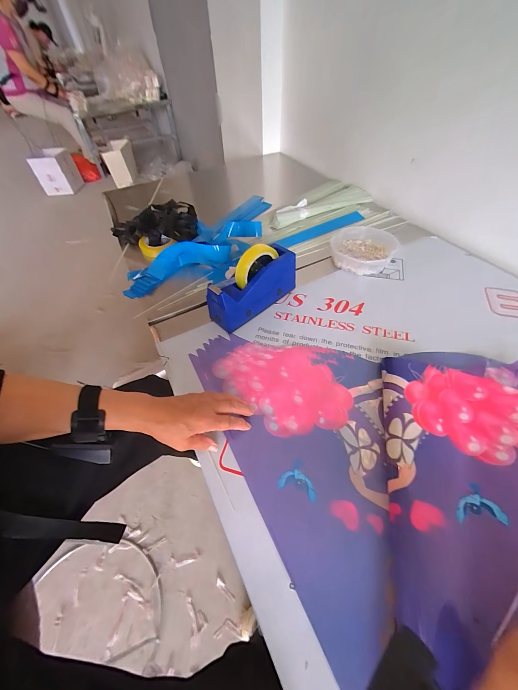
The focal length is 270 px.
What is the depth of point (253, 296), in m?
0.532
